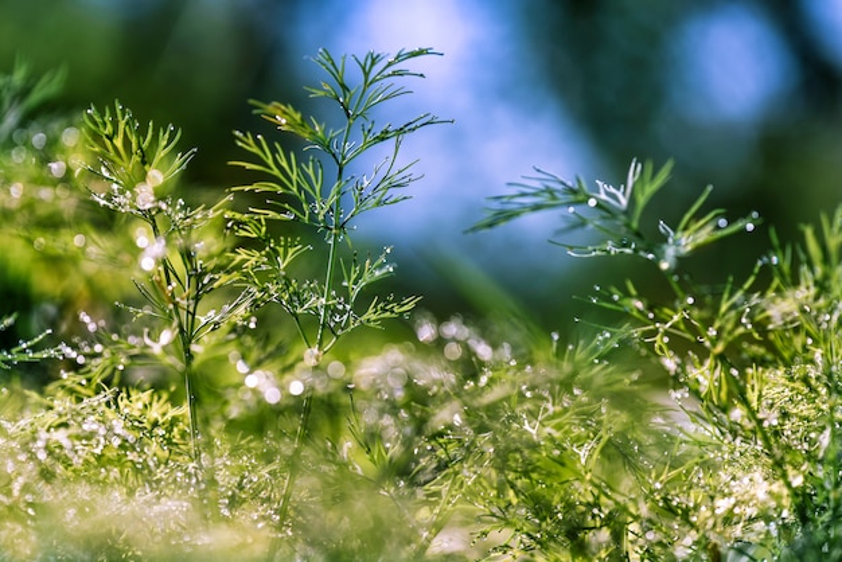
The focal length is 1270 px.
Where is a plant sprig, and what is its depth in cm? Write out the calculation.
Position in the image: (166, 239)
Endpoints: (117, 102), (201, 468)
Span in pixels = sqrt((201 - 117)^2 + (468 - 102)^2) = 376 px
Physical span ≈ 12.0 cm
Distance = focal length * physical span / span in pixels = 1270 * 12.0 / 376 = 40.5 cm
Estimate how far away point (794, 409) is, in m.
0.403
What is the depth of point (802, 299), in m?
0.386
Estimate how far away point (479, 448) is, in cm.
40.8
